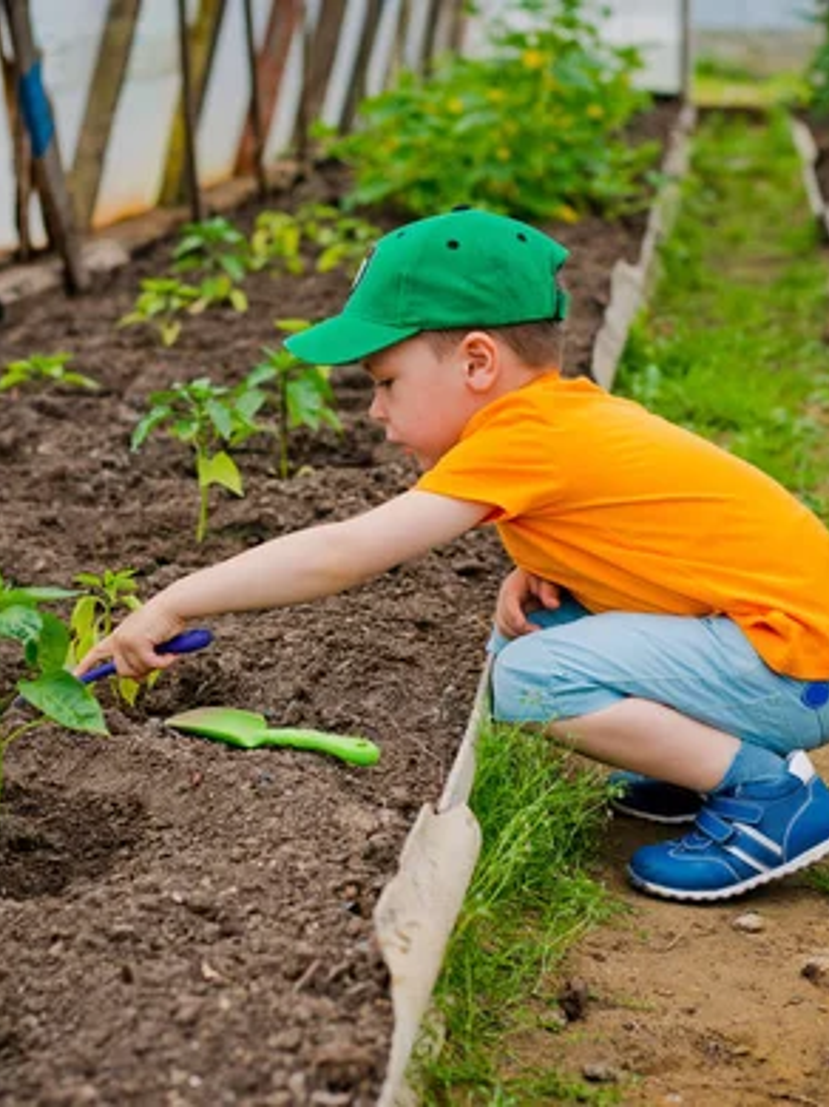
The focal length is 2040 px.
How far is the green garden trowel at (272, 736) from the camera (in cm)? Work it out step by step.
Edges: (178, 713), (378, 762)
Actual size ~ 32.3 cm
Size in pixels = sqrt((378 - 178)**2 + (762 - 713)**2) = 206 px
Depth = focal length * actual size / size in pixels = 2040 * 32.3 / 206 = 319.9 cm
